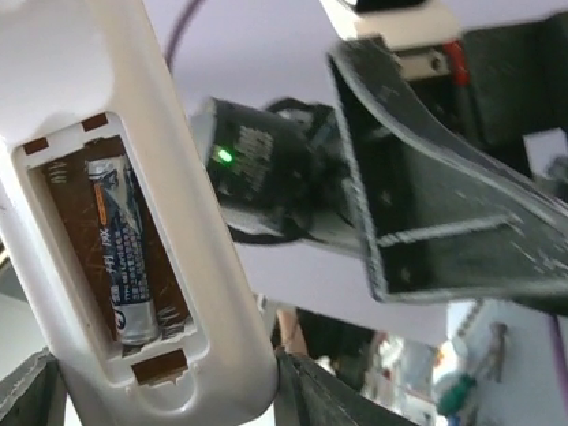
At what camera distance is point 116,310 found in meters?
0.131

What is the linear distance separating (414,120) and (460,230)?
41 mm

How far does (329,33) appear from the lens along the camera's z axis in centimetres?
64.6

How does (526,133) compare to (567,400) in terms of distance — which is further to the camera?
(567,400)

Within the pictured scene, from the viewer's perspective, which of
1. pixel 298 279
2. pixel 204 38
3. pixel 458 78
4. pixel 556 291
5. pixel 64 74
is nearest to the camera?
pixel 64 74

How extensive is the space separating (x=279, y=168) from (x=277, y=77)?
1.304 feet

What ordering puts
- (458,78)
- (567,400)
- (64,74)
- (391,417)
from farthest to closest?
(567,400), (458,78), (64,74), (391,417)

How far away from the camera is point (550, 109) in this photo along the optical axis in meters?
0.282

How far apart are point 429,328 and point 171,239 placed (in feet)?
2.825

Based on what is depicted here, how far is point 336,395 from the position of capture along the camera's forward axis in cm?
10.3

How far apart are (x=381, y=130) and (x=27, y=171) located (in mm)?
140

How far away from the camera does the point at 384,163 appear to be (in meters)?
0.231

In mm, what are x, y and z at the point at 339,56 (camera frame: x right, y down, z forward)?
(19, -57, 226)

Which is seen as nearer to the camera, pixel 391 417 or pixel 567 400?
pixel 391 417

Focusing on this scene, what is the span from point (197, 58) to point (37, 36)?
1.916ft

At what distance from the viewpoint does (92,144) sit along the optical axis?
127 mm

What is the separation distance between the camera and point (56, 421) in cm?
11.3

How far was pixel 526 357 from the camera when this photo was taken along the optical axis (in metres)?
0.638

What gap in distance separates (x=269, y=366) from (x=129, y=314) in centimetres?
3.4

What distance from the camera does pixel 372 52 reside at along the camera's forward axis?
231mm

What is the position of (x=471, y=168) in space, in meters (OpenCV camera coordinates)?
(0.058, -0.014, 0.202)

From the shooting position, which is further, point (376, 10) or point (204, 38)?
point (204, 38)

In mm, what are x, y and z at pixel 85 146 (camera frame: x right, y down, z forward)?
(-44, -15, 126)
